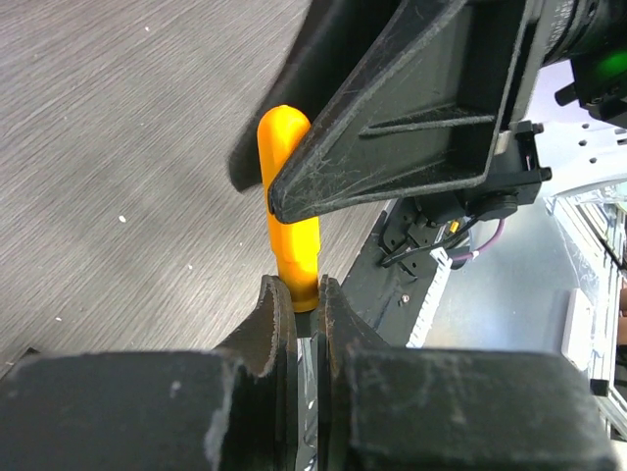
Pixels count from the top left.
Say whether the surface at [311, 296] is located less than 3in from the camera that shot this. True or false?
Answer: false
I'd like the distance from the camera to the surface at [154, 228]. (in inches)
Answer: 11.8in
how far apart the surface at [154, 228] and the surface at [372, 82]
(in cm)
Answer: 24.1cm
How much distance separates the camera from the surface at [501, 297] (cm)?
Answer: 55.4cm
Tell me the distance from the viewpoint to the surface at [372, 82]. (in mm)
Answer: 109mm
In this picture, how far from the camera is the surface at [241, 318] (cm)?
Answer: 32.5cm
